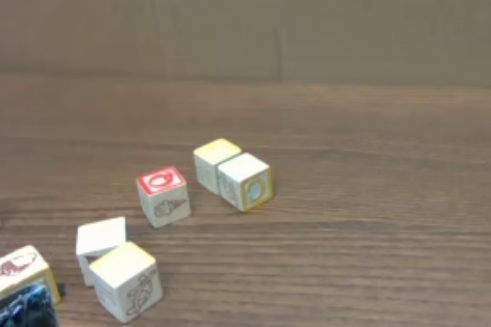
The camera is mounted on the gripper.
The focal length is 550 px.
- After a left-right flip of the image, is the red-faced cube @ column 163, row 185 to the left or right of the red-line drawing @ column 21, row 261?
- left
- Which half of the photo, right or left, would you crop off to get rid of the red-line drawing?
- left
